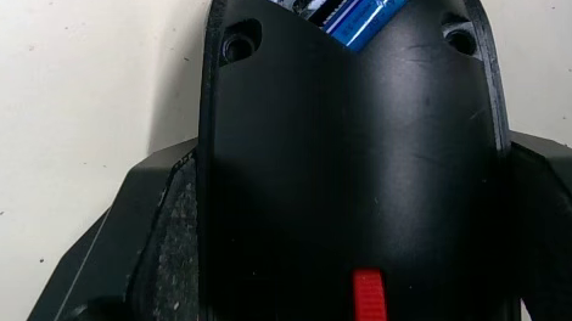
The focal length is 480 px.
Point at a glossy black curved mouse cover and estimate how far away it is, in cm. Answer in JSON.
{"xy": [346, 161], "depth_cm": 8.1}
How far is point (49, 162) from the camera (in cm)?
11.0
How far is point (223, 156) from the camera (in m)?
0.08
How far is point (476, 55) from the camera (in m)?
0.09
